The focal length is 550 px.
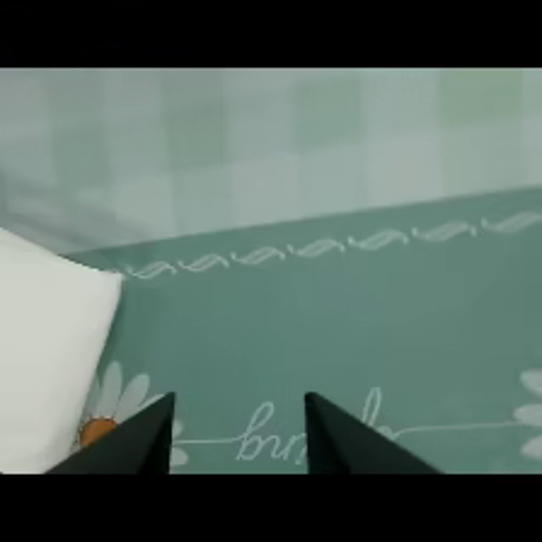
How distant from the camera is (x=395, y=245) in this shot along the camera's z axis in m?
0.332

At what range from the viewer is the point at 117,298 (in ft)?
1.219

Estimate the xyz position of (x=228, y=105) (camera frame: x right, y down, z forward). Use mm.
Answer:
(-4, -123, 349)

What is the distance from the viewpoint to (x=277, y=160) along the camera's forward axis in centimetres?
34.5

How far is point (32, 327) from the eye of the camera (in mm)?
363

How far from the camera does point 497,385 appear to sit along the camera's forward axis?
32.5 centimetres

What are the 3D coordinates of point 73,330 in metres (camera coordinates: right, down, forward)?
(-0.106, 0.019, 0.362)

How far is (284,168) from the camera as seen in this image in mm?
344

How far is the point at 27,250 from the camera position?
1.213ft

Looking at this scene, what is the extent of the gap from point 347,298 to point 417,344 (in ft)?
0.164

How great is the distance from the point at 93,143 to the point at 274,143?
0.409 feet

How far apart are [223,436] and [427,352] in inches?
5.64

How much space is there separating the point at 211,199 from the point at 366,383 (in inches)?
6.01

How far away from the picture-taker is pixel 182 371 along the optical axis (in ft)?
1.237

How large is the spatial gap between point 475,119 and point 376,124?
0.177 ft

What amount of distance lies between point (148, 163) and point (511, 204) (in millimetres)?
222

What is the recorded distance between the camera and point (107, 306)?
14.44 inches

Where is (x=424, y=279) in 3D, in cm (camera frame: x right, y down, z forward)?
(11.2, -1.3, 32.9)
